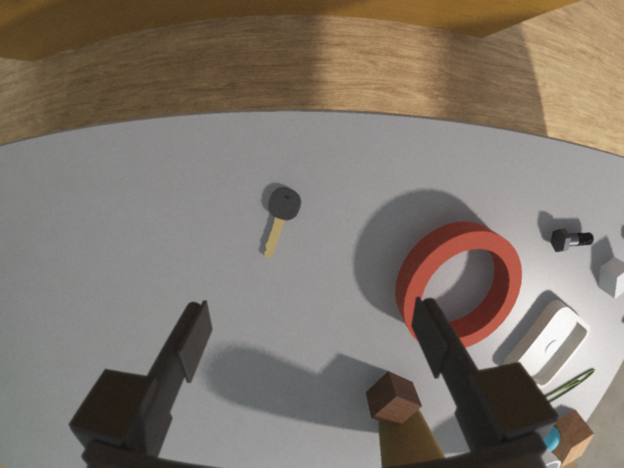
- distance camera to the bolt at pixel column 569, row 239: 0.208 m
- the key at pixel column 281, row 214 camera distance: 0.211 m
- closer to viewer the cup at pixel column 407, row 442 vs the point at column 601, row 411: the cup at pixel column 407, row 442
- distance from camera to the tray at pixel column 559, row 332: 0.260 m
